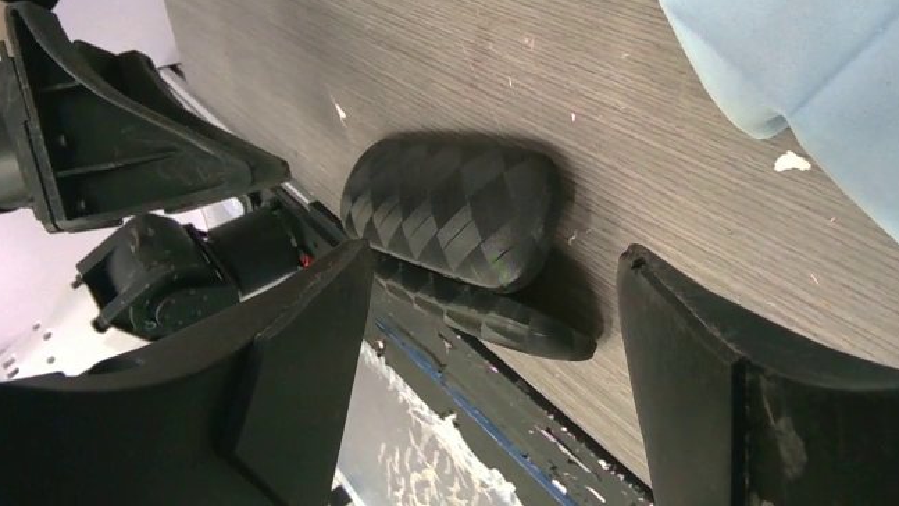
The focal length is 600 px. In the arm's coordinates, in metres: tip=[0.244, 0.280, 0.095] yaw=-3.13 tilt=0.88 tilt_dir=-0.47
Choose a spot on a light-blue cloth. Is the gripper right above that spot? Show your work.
Light-blue cloth: at (895, 36)
Where the gripper would land: (679, 149)
Error right in the image ≈ 0.055 m
Error up in the image ≈ 0.052 m
Image right, in the arm's axes = (cos(yaw), sin(yaw)) = (cos(-3.13), sin(-3.13)) = (-1.000, -0.012)
Image up, in the arm's axes = (-sin(yaw), cos(yaw)) = (0.012, -1.000)
Move = error right · image right + error up · image up = 0.055 · (-1.000, -0.012) + 0.052 · (0.012, -1.000) = (-0.054, -0.053) m
New position = tip + move = (0.244, 0.280) + (-0.054, -0.053) = (0.190, 0.227) m
Length of the move = √((-0.054)² + (-0.053)²) = 0.076 m
Lined up (within 0.02 m)? 0.076 ≥ 0.02, so no
